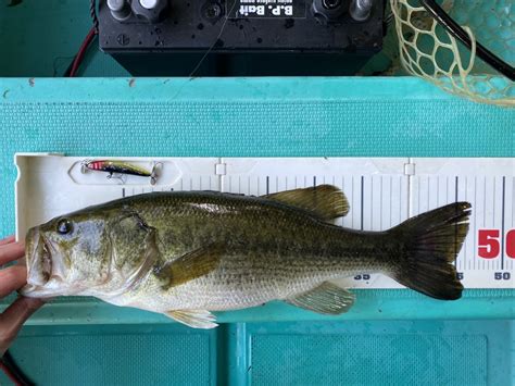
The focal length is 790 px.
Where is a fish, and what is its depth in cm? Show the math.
Pixel: (237, 253)
Edge pixels: (28, 257), (462, 244)
Apparent span = sqrt((462 - 28)**2 + (257 - 244)**2) = 434 px
Real span ~ 43.8 cm
Distance = focal length * real span / apparent span = 790 * 43.8 / 434 = 79.7 cm
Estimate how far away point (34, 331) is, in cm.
99.5
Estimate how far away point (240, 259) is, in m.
0.789
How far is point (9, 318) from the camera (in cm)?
83.8
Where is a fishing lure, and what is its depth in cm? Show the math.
Pixel: (120, 169)
Edge pixels: (83, 164), (156, 174)
Apparent span = sqrt((156 - 83)**2 + (174 - 164)**2) = 74 px
Real span ~ 8.3 cm
Distance = focal length * real span / apparent span = 790 * 8.3 / 74 = 88.6 cm
